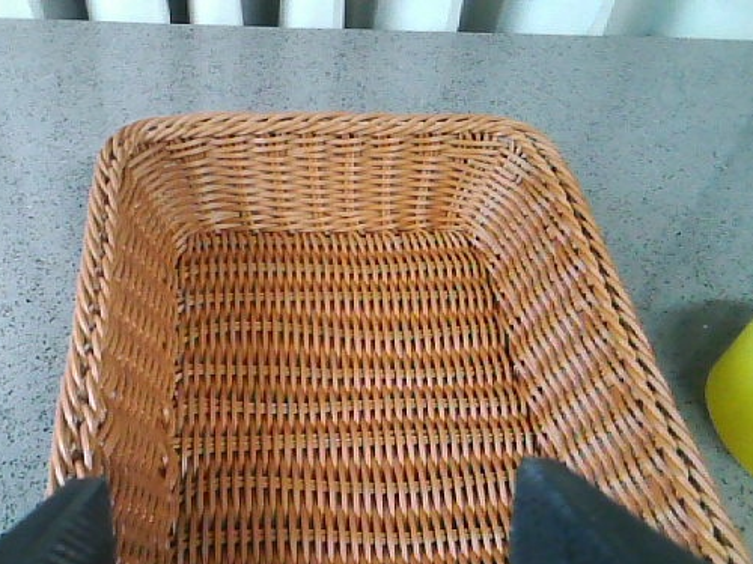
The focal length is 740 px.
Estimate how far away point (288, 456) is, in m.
0.335
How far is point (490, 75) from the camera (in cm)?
56.5
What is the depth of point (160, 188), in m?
0.397
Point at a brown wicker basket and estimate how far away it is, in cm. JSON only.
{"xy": [341, 315], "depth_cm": 39.0}
